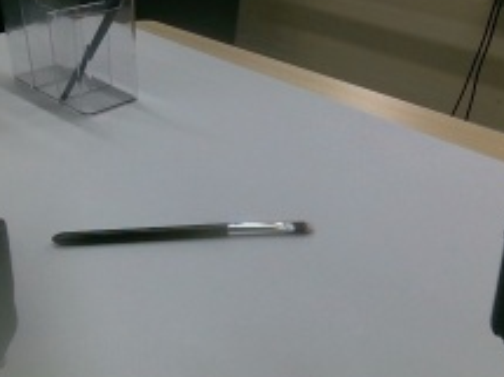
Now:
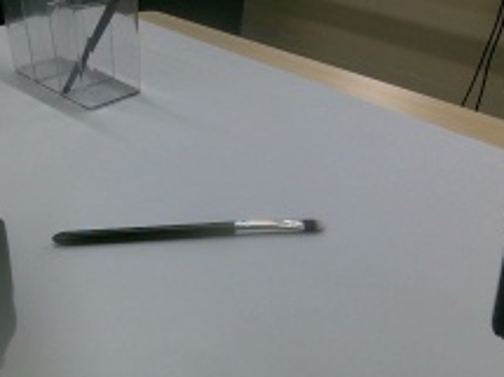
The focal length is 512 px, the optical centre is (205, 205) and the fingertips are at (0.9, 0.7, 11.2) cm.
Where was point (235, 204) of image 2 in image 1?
[229, 207]
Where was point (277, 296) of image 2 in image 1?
[271, 294]
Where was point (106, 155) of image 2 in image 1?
[103, 160]
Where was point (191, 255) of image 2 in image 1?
[187, 256]
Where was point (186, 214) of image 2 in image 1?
[181, 216]
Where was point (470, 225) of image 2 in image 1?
[461, 230]
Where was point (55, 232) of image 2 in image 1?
[55, 233]
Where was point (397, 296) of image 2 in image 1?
[387, 295]
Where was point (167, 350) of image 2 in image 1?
[163, 345]
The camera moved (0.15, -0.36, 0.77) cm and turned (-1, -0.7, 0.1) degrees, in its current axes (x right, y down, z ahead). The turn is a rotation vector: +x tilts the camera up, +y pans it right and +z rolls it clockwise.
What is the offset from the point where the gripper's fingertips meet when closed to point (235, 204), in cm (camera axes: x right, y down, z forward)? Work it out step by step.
Match in image 1: (229, 207)
Lens distortion: small
With the camera's turn undone = (229, 207) rotated by (1, 0.7, -0.1) degrees = (235, 198)
Disparity in y = 198 - 204 = -6 px, too small to triangulate
Depth ≈ 31.9 cm
Right of the camera = (x - centre x) * depth / focal length = (235 - 205) * 31.9 / 512 = 1.9 cm
Down from the camera = (y - centre y) * depth / focal length = (204 - 205) * 31.9 / 512 = -0.1 cm
From the fingertips = (right, down, depth) - fingertips = (1.9, -0.1, 31.9) - (0.9, 0.7, 11.2) = (1.0, -0.8, 20.7) cm
If I closed now, would that point be between the fingertips? no
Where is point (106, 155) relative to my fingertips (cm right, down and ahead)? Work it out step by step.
Match in image 1: (103, 160)
Lens distortion: small
With the camera's turn undone = (103, 160) rotated by (1, 0.7, -0.1) degrees = (109, 151)
Disparity in y = 151 - 155 = -4 px, too small to triangulate
Depth ≈ 36.6 cm
Right of the camera = (x - centre x) * depth / focal length = (106 - 205) * 36.6 / 512 = -7.1 cm
Down from the camera = (y - centre y) * depth / focal length = (155 - 205) * 36.6 / 512 = -3.6 cm
From the fingertips = (right, down, depth) - fingertips = (-7.1, -3.6, 36.6) - (0.9, 0.7, 11.2) = (-8.0, -4.3, 25.4) cm
If I closed now, would that point be between the fingertips? no
